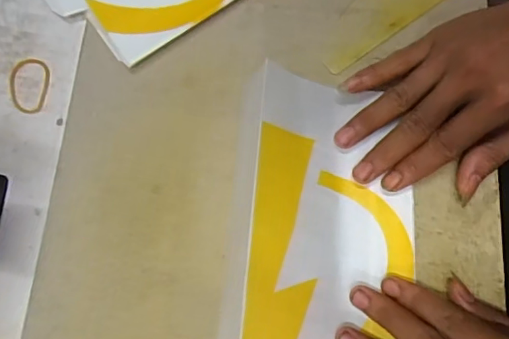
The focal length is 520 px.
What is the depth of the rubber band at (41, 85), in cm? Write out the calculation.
Edges: (29, 57), (29, 114)
Actual size ≈ 3.8 cm
Size in pixels = 114 − 57 = 57 px
Distance = focal length × actual size / size in pixels = 520 × 3.8 / 57 = 34.7 cm
